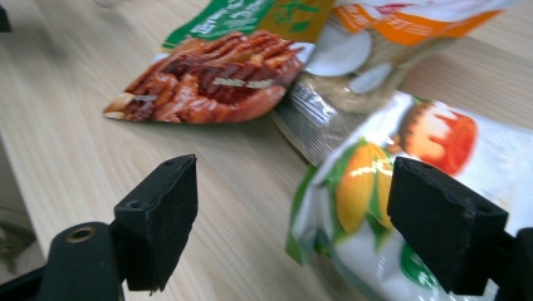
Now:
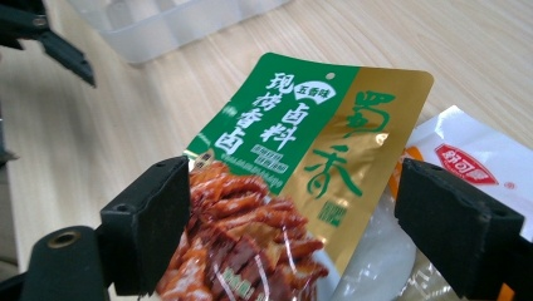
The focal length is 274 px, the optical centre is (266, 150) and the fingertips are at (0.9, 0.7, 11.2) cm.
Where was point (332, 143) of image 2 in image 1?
out of view
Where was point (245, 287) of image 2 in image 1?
[237, 82]
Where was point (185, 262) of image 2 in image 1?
[178, 92]
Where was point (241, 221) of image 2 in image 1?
[224, 58]
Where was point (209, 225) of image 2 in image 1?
[195, 65]
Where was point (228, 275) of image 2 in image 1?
[219, 80]
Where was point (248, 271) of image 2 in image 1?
[237, 75]
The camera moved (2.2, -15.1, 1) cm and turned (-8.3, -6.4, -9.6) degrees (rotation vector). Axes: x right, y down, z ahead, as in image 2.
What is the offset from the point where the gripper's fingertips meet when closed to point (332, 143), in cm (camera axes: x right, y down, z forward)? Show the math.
Match in image 1: out of view, so can't triangulate
Estimated depth ≈ 19.8 cm
Right of the camera = (x - centre x) * depth / focal length = (332 - 266) * 19.8 / 274 = 4.8 cm
Down from the camera = (y - centre y) * depth / focal length = (143 - 150) * 19.8 / 274 = -0.5 cm
Offset = (right, down, depth) - fingertips = (4.8, -0.5, 19.8) - (0.9, 0.7, 11.2) = (3.9, -1.2, 8.6) cm
Between the fingers? no
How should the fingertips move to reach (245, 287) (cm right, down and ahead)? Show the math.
Match in image 1: (237, 82)
Lens distortion: small
With the camera's turn undone = (237, 82) rotated by (8.3, 6.4, 9.6) degrees = (283, 37)
Shift in y = 37 - 287 = -250 px
Pixels from centre = 37 - 150 = -113 px
Depth = (focal length * move down - pixels from centre * move ahead) / shift = (274 * (-15.1) - (-113) * 1) / (-250) = (-4137.4 - (-113)) / (-250) = -4024.4 / (-250) = 16.1 cm
Right of the camera = (x - centre x) * depth / focal length = (245 - 266) * 16.1 / 274 = -1.2 cm
Down from the camera = (y - centre y) * depth / focal length = (287 - 150) * 16.1 / 274 = 8.1 cm
Offset = (right, down, depth) - fingertips = (-1.2, 8.1, 16.1) - (0.9, 0.7, 11.2) = (-2.1, 7.4, 4.9) cm
Between the fingers? no
